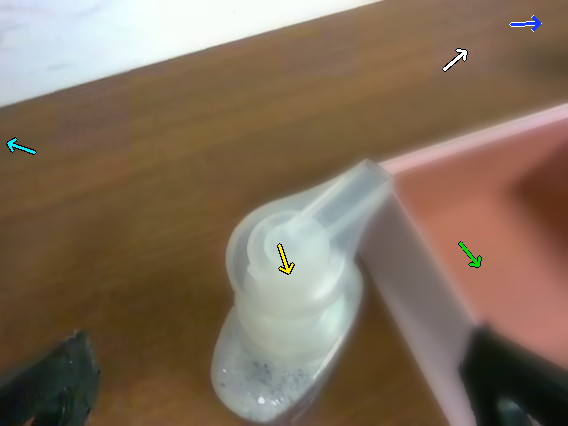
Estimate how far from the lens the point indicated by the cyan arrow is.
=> approx. 371 millimeters
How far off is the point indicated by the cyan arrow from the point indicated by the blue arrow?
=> approx. 587 millimeters
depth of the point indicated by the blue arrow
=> approx. 440 millimeters
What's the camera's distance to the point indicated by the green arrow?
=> approx. 279 millimeters
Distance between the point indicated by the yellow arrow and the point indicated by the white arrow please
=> approx. 411 millimeters
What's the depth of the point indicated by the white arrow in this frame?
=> approx. 418 millimeters
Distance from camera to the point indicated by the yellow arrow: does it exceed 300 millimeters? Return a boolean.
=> false
